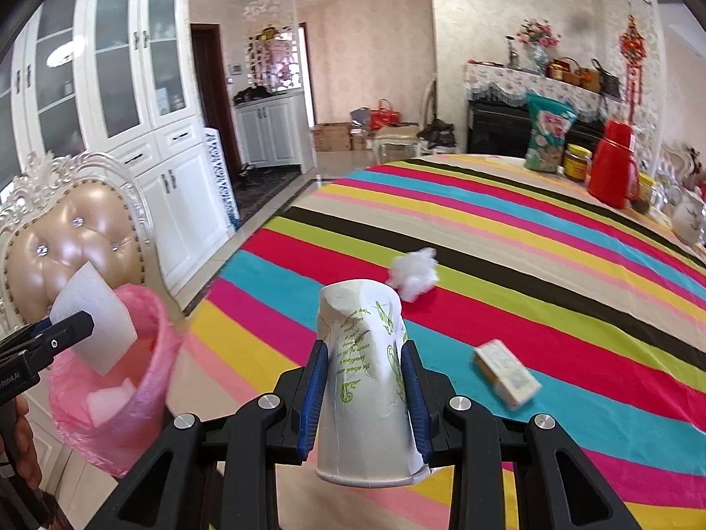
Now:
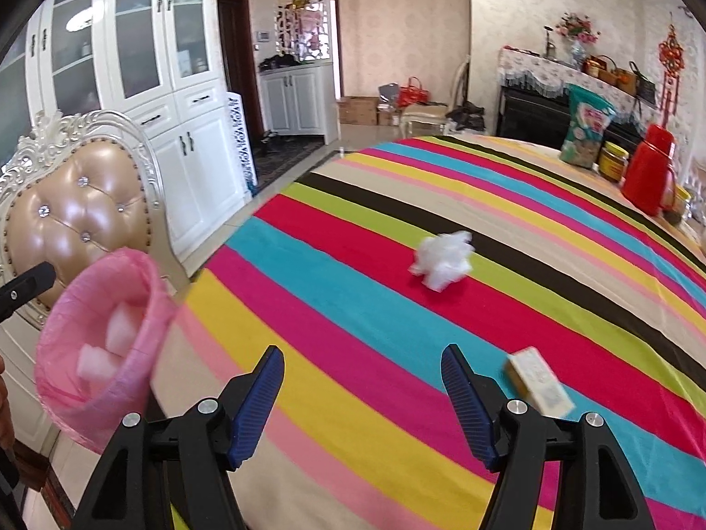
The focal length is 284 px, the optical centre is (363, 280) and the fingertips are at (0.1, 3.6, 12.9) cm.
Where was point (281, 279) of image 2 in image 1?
[274, 303]
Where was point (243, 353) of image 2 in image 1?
[247, 369]
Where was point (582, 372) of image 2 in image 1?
[547, 356]
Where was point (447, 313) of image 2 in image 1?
[419, 319]
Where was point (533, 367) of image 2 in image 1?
[498, 356]
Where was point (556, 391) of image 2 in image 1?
[522, 375]
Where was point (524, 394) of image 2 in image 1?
[492, 379]
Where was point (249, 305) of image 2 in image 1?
[247, 327]
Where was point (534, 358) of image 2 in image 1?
[498, 349]
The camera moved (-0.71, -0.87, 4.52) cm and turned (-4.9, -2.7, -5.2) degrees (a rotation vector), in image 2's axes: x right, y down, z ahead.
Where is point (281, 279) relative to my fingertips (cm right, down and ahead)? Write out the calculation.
Match in image 1: (274, 303)
Lens distortion: small
Corrected for the turn = (274, 303) rotated by (4.9, 2.7, 5.2) degrees = (288, 271)
Disparity in y = 271 - 279 = -8 px, too small to triangulate
Depth ~ 29.2 cm
Right of the camera ~ -8.6 cm
Down from the camera ~ -0.1 cm
Offset = (right, down, depth) - fingertips = (-8.6, -0.1, 29.2) - (0.1, 3.6, 12.9) = (-8.7, -3.7, 16.3) cm
Is that point where the fingertips would close? no
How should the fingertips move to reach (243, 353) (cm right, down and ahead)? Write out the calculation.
Match in image 1: (247, 369)
Lens distortion: large, but it mostly cancels out here
Corrected for the turn = (247, 369) rotated by (4.9, 2.7, 5.2) degrees = (258, 332)
Disparity in y = 332 - 353 = -21 px
Pixels from centre = 332 - 280 = 52 px
Depth = (focal length * move down - pixels from centre * move ahead) / disparity = (284 * (-0.87) - 52 * 4.52) / (-21) = (-247.08 - 235.04) / (-21) = -482.12 / (-21) = 23.0 cm
Right of the camera ~ -10.7 cm
Down from the camera ~ 6.5 cm
Offset = (right, down, depth) - fingertips = (-10.7, 6.5, 23.0) - (0.1, 3.6, 12.9) = (-10.8, 2.9, 10.1) cm
Is that point where the fingertips would close? no
